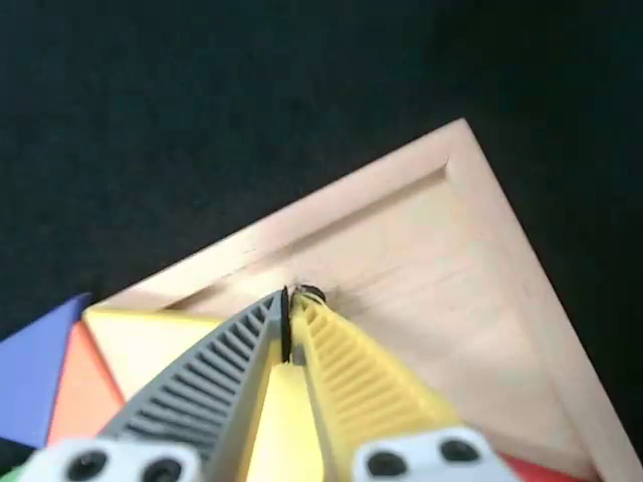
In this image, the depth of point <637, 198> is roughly 4.8 inches.
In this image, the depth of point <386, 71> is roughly 5.0 inches.
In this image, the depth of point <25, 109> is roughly 5.4 inches.
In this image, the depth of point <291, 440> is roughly 5.0 inches.
